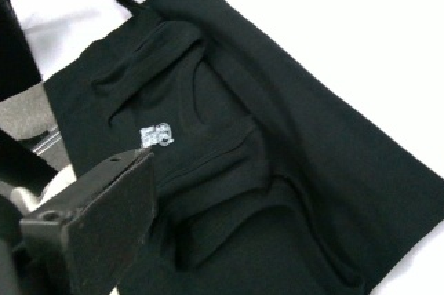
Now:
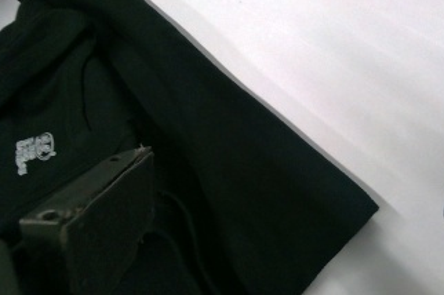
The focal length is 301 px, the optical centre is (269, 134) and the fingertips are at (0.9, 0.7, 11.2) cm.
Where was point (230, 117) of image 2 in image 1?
[332, 120]
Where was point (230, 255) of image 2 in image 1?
[336, 229]
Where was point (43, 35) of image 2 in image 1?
[164, 42]
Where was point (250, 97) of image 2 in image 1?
[348, 105]
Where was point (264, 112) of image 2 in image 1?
[361, 118]
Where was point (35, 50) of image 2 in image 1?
[157, 54]
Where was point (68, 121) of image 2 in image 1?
[181, 115]
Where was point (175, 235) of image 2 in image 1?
[299, 208]
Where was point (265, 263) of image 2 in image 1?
[366, 237]
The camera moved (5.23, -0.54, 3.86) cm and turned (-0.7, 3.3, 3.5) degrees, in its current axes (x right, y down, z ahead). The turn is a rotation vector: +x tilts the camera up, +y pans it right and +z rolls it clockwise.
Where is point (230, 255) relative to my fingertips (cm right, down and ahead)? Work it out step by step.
Same point in image 1: (336, 229)
Lens distortion: small
Corrected for the turn = (336, 229) rotated by (0.7, -3.3, -3.5) degrees = (323, 220)
Disparity in x = 323 - 230 = 93 px
Pixels from centre = 323 - 269 = 54 px
Depth = (focal length * move right - pixels from centre * move ahead) / disparity = (301 * 5.23 - 54 * 3.86) / 93 = (1574.23 - 208.44) / 93 = 1365.79 / 93 = 14.7 cm
Right of the camera = (x - centre x) * depth / focal length = (230 - 269) * 14.7 / 301 = -1.9 cm
Down from the camera = (y - centre y) * depth / focal length = (255 - 134) * 14.7 / 301 = 5.9 cm
Offset = (right, down, depth) - fingertips = (-1.9, 5.9, 14.7) - (0.9, 0.7, 11.2) = (-2.8, 5.2, 3.5) cm
Between the fingers? no
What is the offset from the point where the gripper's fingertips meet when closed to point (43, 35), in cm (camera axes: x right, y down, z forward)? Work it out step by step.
Same point in image 1: (164, 42)
Lens distortion: small
Corrected for the turn = (164, 42) rotated by (0.7, -3.3, -3.5) degrees = (138, 43)
Disparity in x = 138 - 43 = 95 px
Pixels from centre = 138 - 269 = -131 px
Depth = (focal length * move right - pixels from centre * move ahead) / disparity = (301 * 5.23 - (-131) * 3.86) / 95 = (1574.23 - (-505.66)) / 95 = 2079.89 / 95 = 21.9 cm
Right of the camera: about -16.7 cm
Down from the camera: about -7.4 cm
Offset = (right, down, depth) - fingertips = (-16.7, -7.4, 21.9) - (0.9, 0.7, 11.2) = (-17.6, -8.1, 10.7) cm
Between the fingers? no
